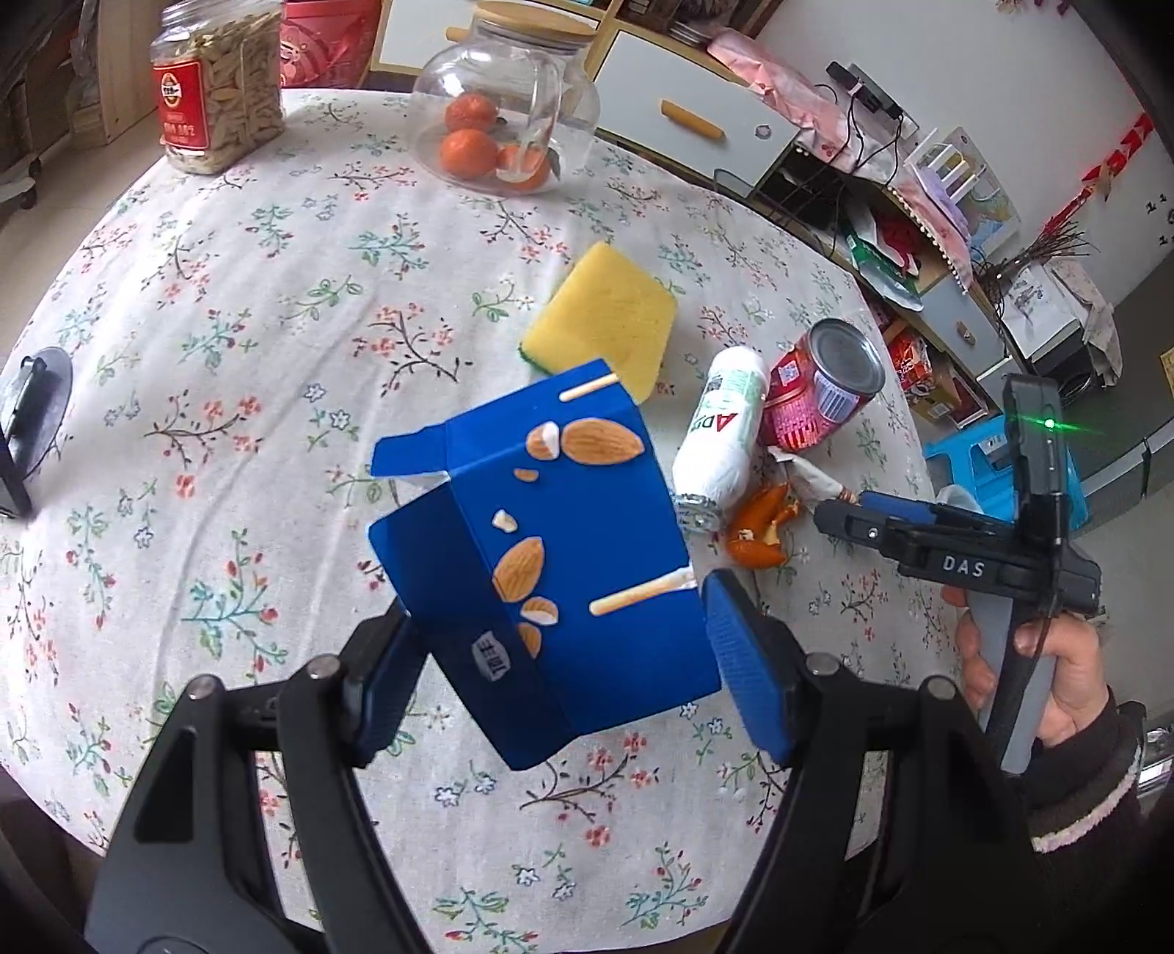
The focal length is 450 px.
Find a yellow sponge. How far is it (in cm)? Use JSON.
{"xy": [613, 312], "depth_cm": 20.8}
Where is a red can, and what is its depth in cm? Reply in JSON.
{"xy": [833, 372], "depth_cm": 19.8}
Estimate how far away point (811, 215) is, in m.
0.739
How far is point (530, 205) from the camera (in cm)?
26.8
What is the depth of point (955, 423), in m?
1.176
